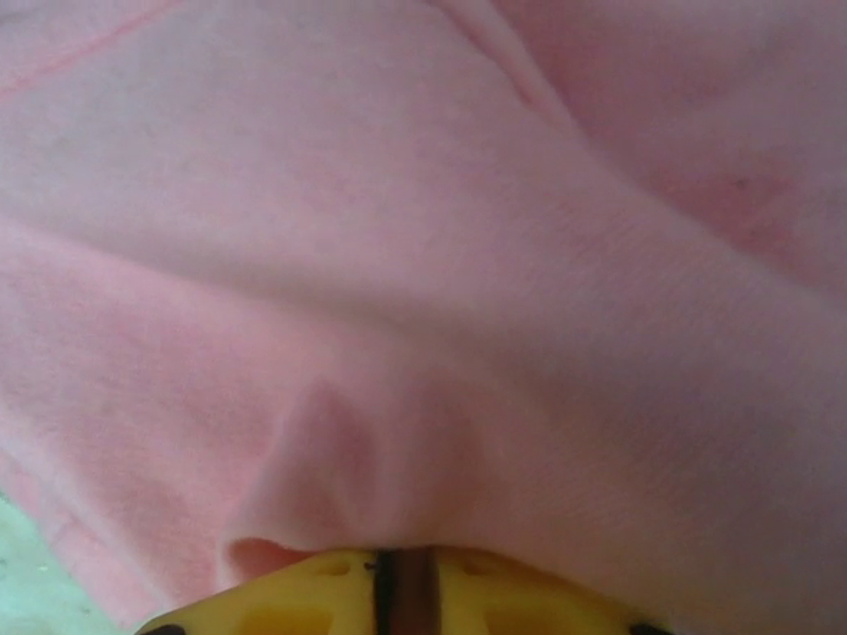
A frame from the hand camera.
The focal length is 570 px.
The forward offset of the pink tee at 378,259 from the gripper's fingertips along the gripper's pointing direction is 0.012m.
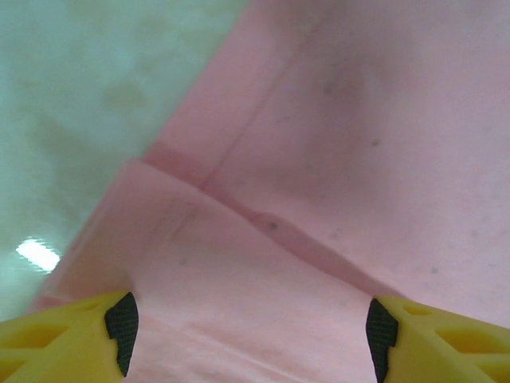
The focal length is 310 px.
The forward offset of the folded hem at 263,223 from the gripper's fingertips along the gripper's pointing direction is 0.034m.
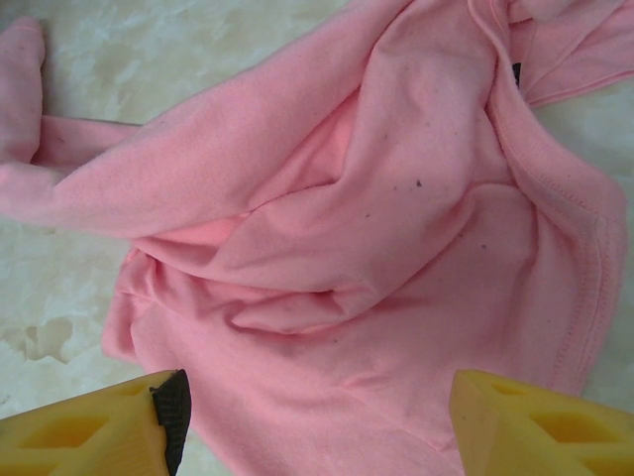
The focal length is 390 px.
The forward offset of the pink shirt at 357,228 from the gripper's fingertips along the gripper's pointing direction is 0.095m.
